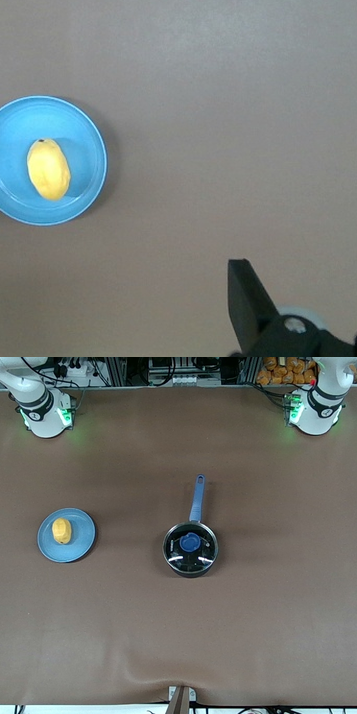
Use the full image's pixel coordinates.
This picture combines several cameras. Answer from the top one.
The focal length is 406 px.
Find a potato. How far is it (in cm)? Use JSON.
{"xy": [49, 169], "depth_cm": 55.7}
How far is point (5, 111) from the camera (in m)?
0.597
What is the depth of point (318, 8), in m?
0.588
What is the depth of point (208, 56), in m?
0.599
